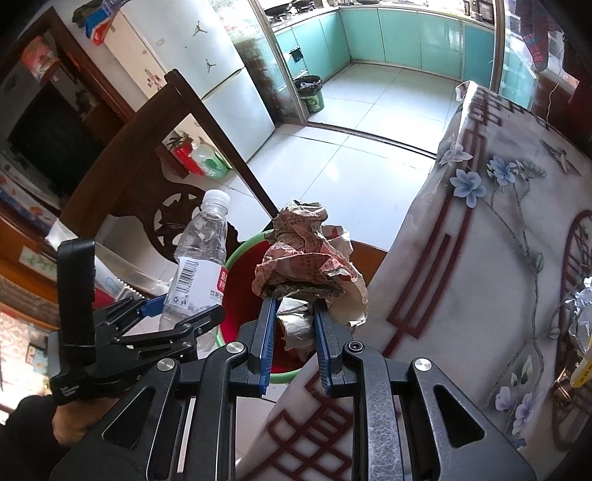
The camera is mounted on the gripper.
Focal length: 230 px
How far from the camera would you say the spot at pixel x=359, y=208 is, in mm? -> Roughly 1131 millimeters.
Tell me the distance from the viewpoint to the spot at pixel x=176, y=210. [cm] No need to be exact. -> The depth is 41 centimeters.
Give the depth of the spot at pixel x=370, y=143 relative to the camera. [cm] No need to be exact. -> 131 centimeters.
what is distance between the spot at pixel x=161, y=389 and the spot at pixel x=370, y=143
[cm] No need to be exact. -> Straight line: 154 centimeters.
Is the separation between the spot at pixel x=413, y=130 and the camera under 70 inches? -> Yes
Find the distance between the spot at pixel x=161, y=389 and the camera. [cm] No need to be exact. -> Maybe 5 centimeters.
